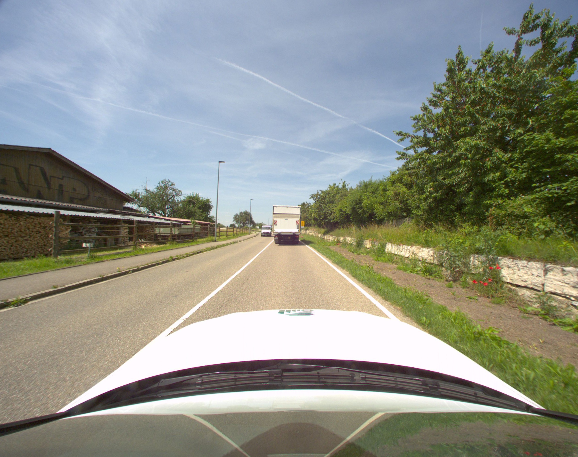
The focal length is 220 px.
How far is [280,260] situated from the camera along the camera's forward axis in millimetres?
10504

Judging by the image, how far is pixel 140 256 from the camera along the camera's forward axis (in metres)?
10.1

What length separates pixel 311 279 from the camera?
21.4 feet

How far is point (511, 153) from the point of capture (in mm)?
6984

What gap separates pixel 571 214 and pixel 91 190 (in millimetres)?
29104

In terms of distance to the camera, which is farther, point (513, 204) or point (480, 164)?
point (480, 164)

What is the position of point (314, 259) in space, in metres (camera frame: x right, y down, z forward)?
(1.11, 1.59, 10.87)

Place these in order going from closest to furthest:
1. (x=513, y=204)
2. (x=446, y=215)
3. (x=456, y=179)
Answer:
(x=513, y=204) → (x=456, y=179) → (x=446, y=215)

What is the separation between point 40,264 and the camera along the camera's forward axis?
6907 millimetres

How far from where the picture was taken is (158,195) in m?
34.2

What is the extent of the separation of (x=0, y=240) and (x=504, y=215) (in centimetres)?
1880

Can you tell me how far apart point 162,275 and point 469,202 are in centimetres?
1112

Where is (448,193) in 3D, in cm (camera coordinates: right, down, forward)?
(683, -147, 952)

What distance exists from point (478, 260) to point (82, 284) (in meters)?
10.3

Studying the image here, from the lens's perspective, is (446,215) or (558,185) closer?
(558,185)

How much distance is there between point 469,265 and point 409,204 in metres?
6.07

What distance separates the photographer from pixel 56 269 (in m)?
6.83

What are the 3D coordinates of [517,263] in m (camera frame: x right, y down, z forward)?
(4.94, 0.78, 4.77)

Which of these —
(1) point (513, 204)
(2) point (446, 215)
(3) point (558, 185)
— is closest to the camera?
(3) point (558, 185)

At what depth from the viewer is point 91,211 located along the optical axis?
15517mm

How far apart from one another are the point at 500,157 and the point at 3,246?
18878 mm

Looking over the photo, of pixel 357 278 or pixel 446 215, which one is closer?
pixel 357 278

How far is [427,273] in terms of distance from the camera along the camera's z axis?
276 inches
